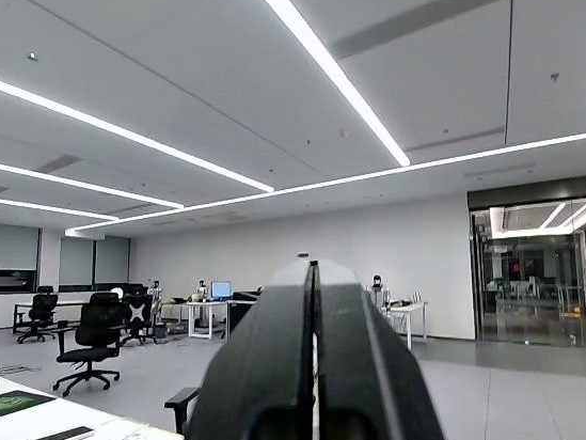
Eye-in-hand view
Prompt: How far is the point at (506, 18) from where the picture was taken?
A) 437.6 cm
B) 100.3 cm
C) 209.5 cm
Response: C

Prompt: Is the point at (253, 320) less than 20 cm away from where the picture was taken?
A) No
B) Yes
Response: B

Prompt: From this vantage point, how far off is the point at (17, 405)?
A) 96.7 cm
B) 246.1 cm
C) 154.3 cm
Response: A

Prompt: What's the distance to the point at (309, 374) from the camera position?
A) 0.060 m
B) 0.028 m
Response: A

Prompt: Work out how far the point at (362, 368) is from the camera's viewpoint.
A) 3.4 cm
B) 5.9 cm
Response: B

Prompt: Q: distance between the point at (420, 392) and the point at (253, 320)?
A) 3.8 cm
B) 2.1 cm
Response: A

